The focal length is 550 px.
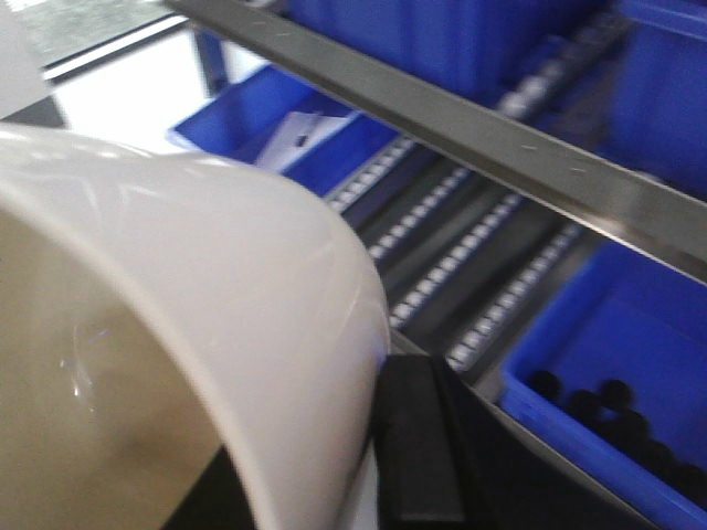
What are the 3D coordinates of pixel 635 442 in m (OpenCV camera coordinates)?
(0.417, 0.294, 0.810)

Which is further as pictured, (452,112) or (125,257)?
(452,112)

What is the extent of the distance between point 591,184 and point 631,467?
41.4 cm

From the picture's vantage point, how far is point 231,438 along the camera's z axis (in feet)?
0.233

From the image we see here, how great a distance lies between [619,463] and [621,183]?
0.417m

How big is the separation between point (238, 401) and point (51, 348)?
116 millimetres

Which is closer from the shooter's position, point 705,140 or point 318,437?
point 318,437

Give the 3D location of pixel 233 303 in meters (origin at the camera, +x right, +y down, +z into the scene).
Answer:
(-0.018, 0.009, 0.081)

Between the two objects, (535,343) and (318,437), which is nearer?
(318,437)

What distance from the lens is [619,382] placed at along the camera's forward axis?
34.45 inches

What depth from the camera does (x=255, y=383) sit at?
0.248 feet

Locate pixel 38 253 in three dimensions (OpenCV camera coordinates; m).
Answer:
(-0.086, 0.003, 0.151)

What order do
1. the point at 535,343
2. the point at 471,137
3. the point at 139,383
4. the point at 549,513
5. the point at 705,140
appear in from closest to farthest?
the point at 549,513
the point at 139,383
the point at 705,140
the point at 471,137
the point at 535,343

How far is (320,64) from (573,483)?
0.715 meters

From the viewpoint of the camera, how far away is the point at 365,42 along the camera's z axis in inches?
28.22

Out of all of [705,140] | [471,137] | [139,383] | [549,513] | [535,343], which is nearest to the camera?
[549,513]

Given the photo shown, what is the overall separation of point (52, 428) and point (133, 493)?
1.20 inches

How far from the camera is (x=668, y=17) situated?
428mm

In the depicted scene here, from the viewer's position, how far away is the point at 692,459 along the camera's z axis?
836 mm

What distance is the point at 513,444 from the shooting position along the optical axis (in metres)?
0.084

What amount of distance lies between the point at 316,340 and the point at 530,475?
3.7cm

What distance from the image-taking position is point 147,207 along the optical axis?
0.083m

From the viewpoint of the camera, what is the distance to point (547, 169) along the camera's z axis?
552 mm
